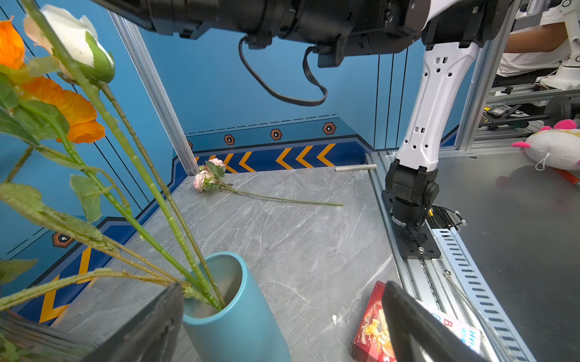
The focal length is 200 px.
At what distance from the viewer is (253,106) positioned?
72.3 centimetres

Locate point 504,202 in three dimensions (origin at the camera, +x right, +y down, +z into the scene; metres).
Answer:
(0.497, 0.046, 0.493)

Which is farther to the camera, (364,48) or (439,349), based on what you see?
(364,48)

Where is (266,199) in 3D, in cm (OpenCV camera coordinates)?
(-7.5, 5.4, 64.1)

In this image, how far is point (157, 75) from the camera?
70.5 cm

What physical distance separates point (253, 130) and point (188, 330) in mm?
668

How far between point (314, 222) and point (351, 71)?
440 millimetres

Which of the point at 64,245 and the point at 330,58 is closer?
the point at 330,58

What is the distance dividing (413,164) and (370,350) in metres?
0.291

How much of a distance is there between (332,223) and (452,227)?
256mm

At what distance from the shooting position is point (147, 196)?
69.8 cm

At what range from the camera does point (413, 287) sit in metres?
0.384

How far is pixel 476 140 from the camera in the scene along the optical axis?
2.315 ft

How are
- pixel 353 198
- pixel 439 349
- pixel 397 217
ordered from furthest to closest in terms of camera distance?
pixel 353 198
pixel 397 217
pixel 439 349

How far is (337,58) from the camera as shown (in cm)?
16.8

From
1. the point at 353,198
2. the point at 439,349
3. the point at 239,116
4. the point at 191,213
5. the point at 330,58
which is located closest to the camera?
the point at 439,349

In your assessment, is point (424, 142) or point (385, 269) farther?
point (385, 269)

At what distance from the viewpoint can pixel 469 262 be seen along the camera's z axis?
39.9cm

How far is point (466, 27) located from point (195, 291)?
1.564ft

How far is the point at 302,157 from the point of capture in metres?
0.806

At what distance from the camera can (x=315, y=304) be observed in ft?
1.248

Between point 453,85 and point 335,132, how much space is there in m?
0.412

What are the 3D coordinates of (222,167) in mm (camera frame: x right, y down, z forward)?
(-267, -49, 789)
